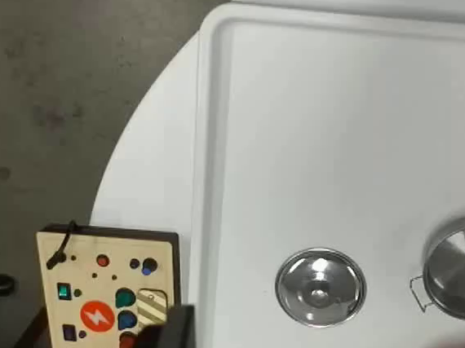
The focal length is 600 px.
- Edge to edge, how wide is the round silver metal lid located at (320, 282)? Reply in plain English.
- Something like 3.7 in.
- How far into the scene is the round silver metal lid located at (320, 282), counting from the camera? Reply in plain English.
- Approximately 24.7 in.
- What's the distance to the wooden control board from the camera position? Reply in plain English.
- I'd say 25.4 in.
